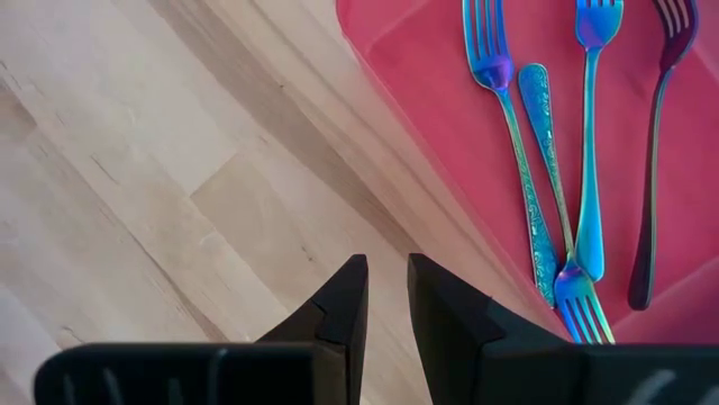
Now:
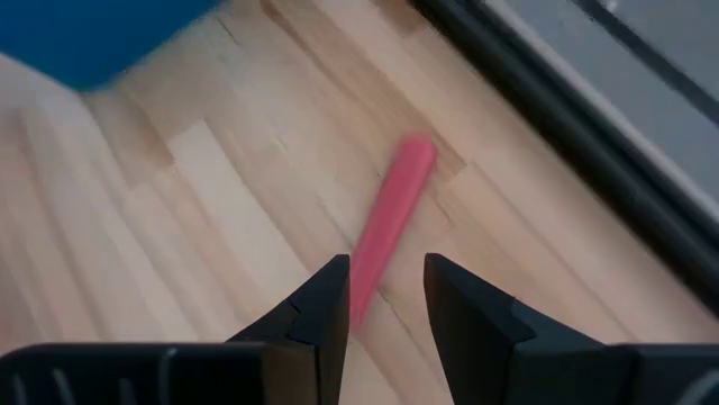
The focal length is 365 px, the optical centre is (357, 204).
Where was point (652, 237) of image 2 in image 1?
out of view
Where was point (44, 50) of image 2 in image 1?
out of view
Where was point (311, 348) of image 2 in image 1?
on the gripper
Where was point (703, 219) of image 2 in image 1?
out of view
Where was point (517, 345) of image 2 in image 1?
on the gripper
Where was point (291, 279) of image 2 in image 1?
out of view
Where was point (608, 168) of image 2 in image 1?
out of view
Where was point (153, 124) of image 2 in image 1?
out of view
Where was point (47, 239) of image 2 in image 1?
out of view
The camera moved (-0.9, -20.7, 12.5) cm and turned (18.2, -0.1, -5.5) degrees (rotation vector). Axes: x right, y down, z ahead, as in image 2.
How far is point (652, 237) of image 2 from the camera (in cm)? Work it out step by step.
Same point in image 1: out of view, so can't triangulate
Depth by eye: about 16.1 cm
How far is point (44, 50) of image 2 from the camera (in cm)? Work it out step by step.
Same point in image 1: out of view, so can't triangulate
Depth by eye: about 16.5 cm
